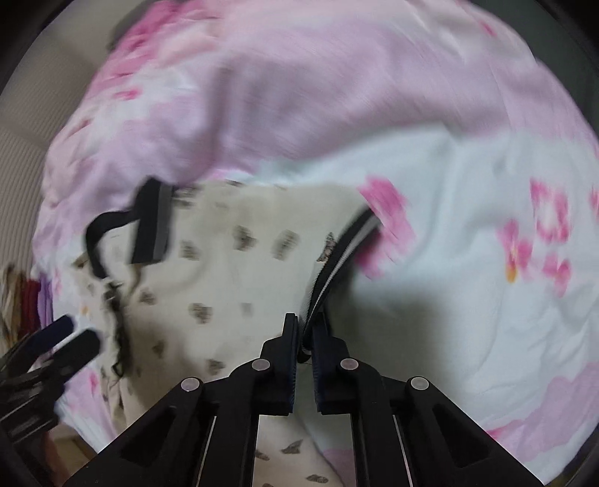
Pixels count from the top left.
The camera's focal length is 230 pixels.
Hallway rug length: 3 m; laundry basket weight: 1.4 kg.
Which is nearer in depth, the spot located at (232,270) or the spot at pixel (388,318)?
the spot at pixel (388,318)
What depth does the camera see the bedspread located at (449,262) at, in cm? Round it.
14 cm
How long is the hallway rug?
The hallway rug is 3 m long.
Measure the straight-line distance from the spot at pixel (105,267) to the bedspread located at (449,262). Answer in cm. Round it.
36 cm
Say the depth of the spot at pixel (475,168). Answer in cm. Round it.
13 cm
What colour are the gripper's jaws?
Black
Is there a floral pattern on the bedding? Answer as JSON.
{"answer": "yes"}
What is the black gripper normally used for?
Grasping and holding things
